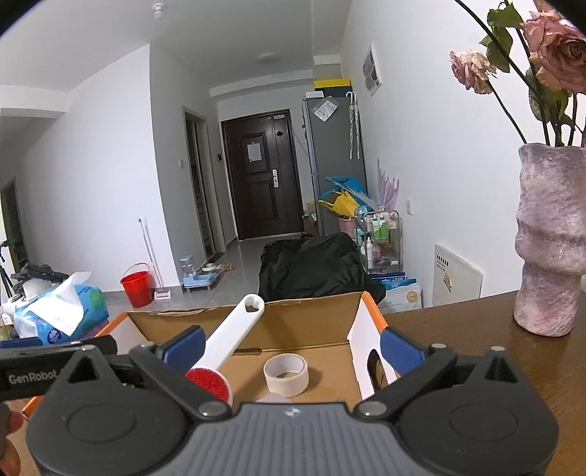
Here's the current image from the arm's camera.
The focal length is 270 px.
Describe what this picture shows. A black gripper is held over an open cardboard box on a brown table, with a vase of pink flowers to the right and a room with a dark door in the background.
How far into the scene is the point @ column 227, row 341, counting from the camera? 0.25 metres.
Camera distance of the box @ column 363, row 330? 0.28 metres.
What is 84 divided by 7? 12
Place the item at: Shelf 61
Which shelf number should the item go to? It should go to shelf 61.
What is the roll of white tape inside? The roll of white tape is inside an open cardboard box.
